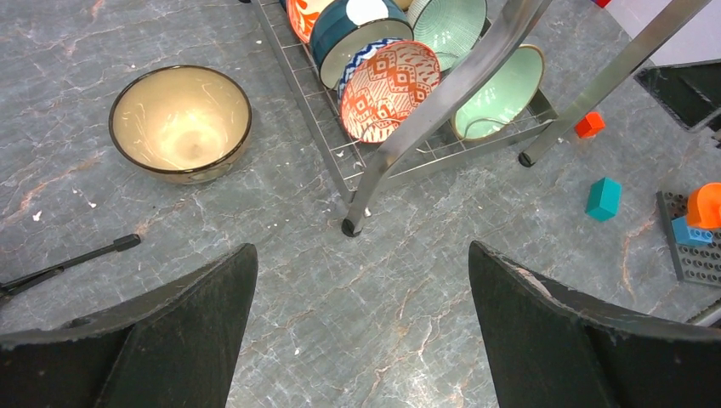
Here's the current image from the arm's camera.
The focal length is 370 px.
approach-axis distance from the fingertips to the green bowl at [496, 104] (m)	0.294
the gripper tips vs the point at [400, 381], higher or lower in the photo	higher
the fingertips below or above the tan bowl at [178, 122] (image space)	below
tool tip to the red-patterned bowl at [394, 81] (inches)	12.5
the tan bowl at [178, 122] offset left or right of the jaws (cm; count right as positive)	-20.3
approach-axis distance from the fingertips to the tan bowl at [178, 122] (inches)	9.7
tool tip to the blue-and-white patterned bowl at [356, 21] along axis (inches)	10.7
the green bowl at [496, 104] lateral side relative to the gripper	right
